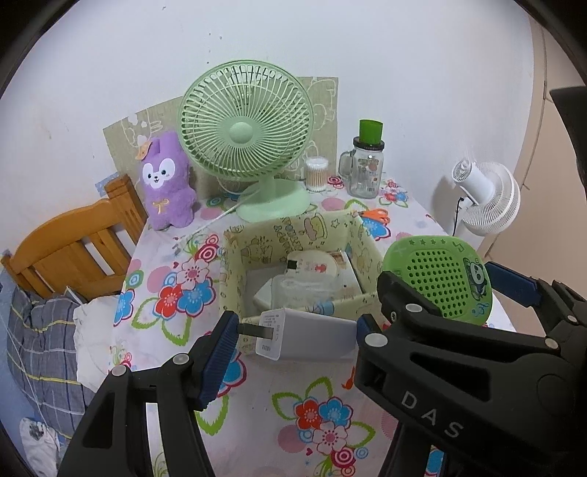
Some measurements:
If the white plug-in charger and the purple plush are sorted by x with reverse=False, which ends up last, the purple plush or the white plug-in charger?
Answer:
The white plug-in charger
Would choosing the purple plush be an error if the request was for whichever of the purple plush and the white plug-in charger is further right in the image?
Answer:
Yes
If the camera's far clipping plane were pulled steadily inward, which of the white plug-in charger or the purple plush would get clipped first?
Answer:
The purple plush
A list sorted from nearest to farthest from the camera puts the green desk fan before the purple plush. Is that order correct or wrong?
Answer:
Correct
If this image loads line by line from the bottom up, which of the white plug-in charger or the green desk fan appears on screen first?
Answer:
The white plug-in charger
